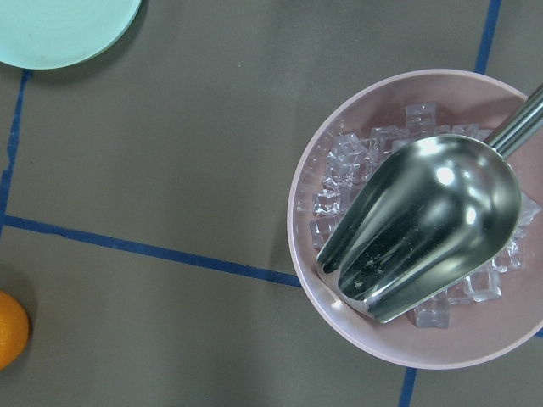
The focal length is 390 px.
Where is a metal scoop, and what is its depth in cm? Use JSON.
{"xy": [416, 225], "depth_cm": 26.9}
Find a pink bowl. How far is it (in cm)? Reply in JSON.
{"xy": [339, 305], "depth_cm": 29.7}
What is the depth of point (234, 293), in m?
0.36
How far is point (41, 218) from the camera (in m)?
0.36
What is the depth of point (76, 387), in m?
0.36
